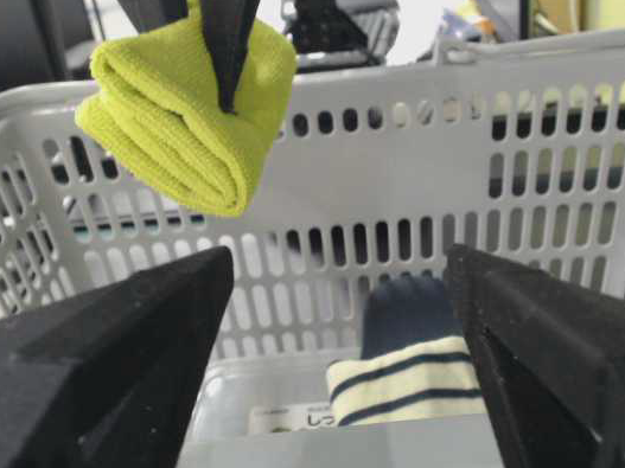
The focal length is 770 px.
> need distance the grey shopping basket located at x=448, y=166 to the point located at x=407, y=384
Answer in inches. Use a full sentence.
Between the grey shopping basket located at x=448, y=166 and the point located at x=407, y=384, the distance is 7.0 inches.
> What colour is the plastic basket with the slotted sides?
Pale grey
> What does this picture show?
A dark gripper holds a folded yellow cloth near a pale grey plastic basket, with a striped cream and navy fabric item lying lower down.
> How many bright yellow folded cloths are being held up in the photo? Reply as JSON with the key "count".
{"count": 1}
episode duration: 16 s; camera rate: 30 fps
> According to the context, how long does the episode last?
The episode lasts 16 s.
